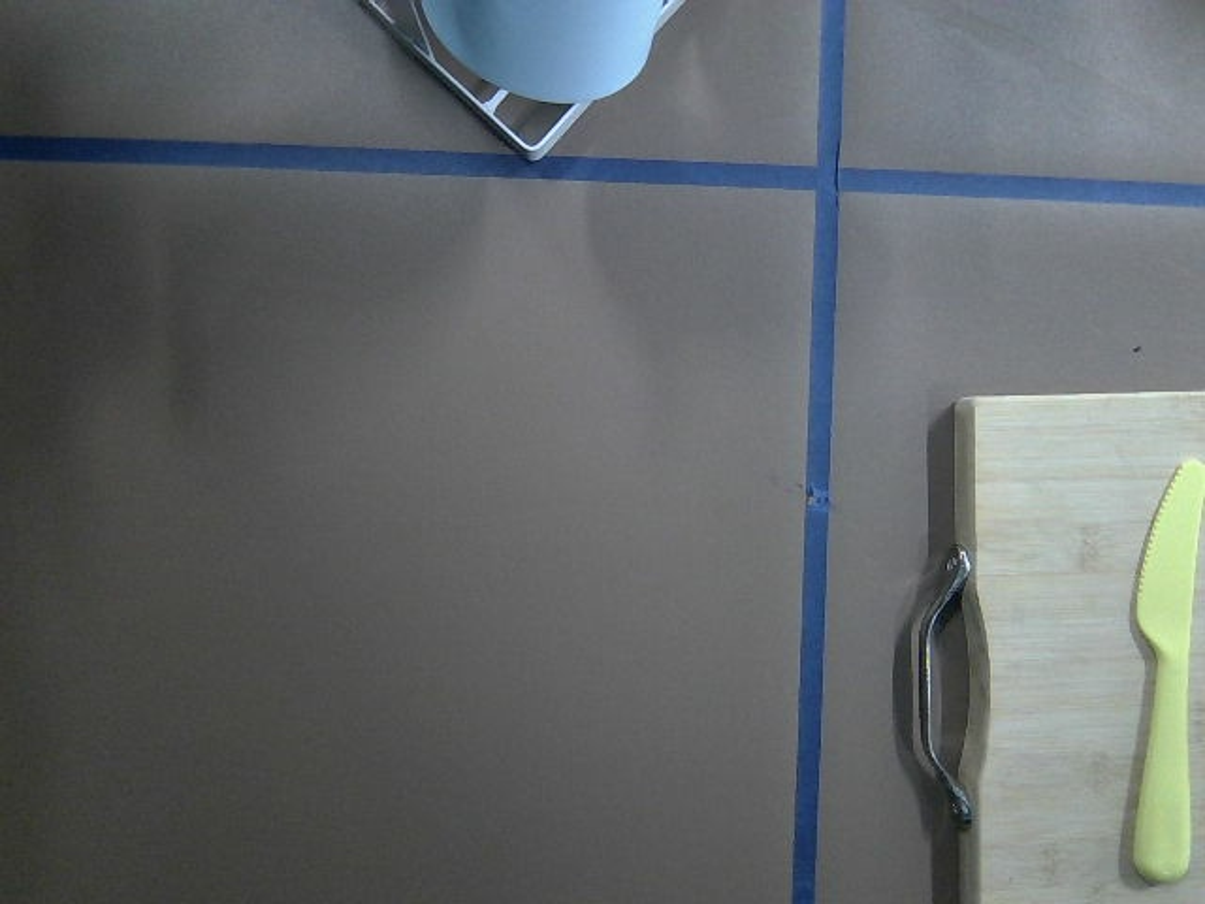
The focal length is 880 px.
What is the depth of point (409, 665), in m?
0.361
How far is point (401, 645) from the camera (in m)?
0.361
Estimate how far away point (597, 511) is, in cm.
36.4
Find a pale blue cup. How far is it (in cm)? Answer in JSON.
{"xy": [562, 51], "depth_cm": 24.9}
